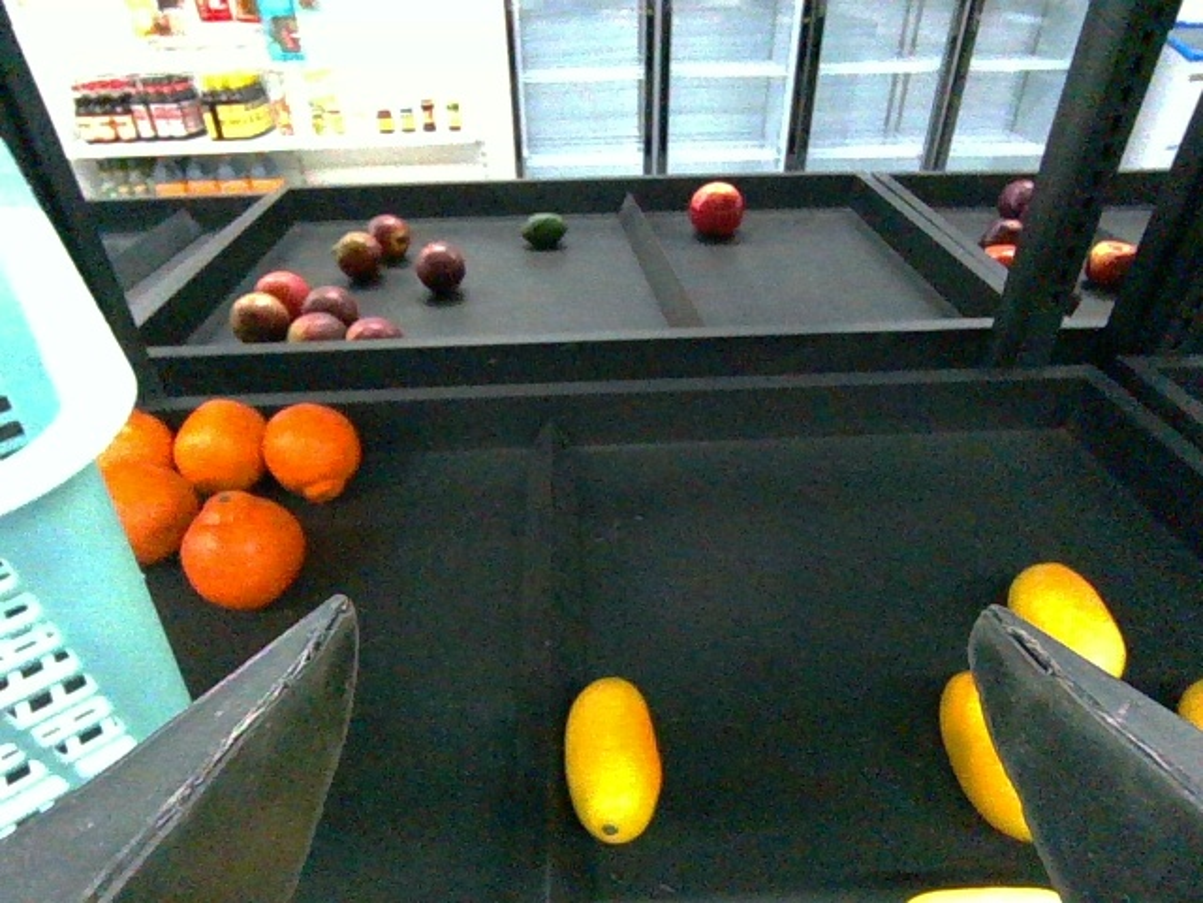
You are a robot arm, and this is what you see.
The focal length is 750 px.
* **true length of the mango:** 107 mm
* **the mango real width:** 63 mm
